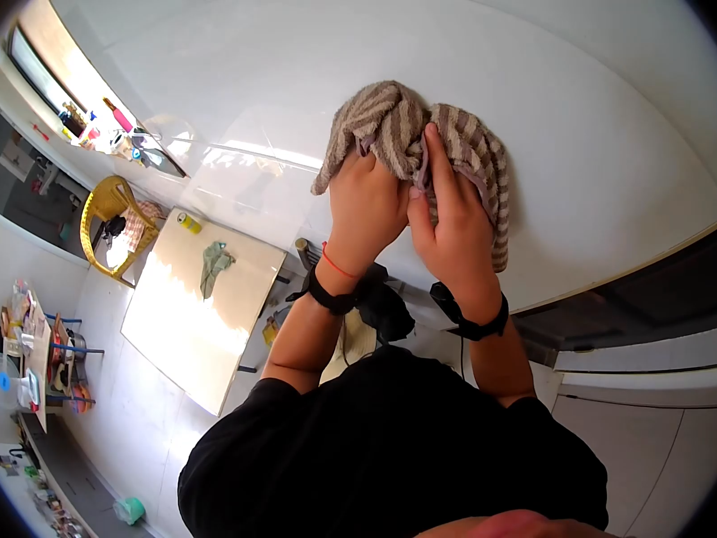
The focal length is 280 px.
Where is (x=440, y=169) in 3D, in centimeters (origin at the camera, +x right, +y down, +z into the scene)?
(7.0, -8.5, 21.7)

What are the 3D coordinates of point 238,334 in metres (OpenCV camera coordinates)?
(-0.501, 0.274, 1.051)

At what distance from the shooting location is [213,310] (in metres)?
1.081

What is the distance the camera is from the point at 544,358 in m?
1.367

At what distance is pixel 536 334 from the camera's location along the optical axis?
130.6 centimetres

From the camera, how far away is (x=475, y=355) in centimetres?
35.8

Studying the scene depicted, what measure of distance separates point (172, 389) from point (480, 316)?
201.0 cm

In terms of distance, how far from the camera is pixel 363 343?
1.080 metres

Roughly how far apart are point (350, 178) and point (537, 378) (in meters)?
1.757

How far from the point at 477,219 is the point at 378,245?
106 millimetres

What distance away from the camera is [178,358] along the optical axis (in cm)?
104.6

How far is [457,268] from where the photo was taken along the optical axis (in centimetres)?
25.3

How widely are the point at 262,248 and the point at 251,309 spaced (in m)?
0.267

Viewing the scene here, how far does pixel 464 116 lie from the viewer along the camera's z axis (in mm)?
201

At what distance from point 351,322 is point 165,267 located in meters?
0.987

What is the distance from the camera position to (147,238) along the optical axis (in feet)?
4.510

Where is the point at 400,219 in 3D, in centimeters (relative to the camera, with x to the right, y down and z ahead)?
(4.2, -4.9, 27.2)

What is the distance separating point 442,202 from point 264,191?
1101mm
